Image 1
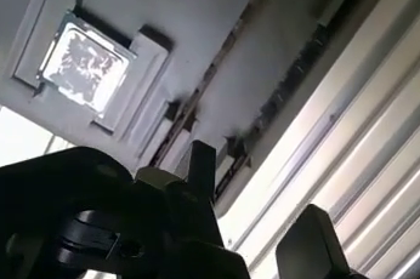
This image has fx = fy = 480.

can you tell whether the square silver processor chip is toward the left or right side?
left
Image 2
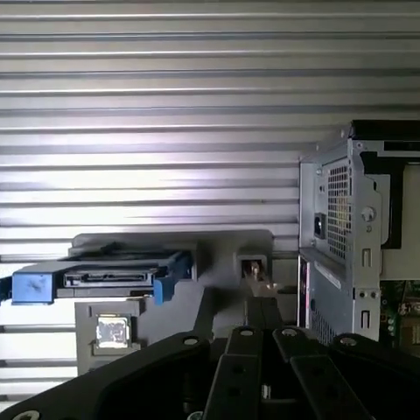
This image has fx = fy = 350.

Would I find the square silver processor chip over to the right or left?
left
